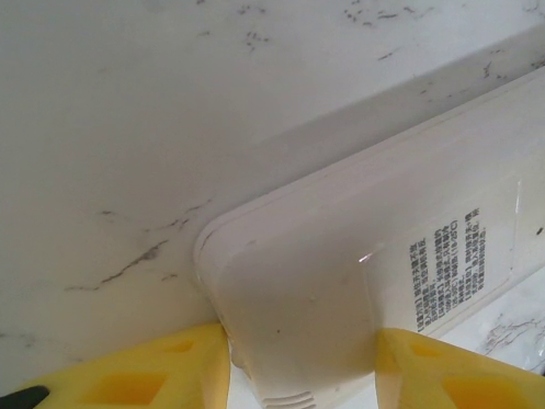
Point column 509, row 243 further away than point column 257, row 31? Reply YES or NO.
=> YES.
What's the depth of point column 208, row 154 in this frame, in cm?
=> Roughly 7.5 centimeters from the viewpoint.
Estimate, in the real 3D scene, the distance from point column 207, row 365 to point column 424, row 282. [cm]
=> approx 4.6 centimeters
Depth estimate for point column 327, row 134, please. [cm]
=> Roughly 8.5 centimeters from the viewpoint.
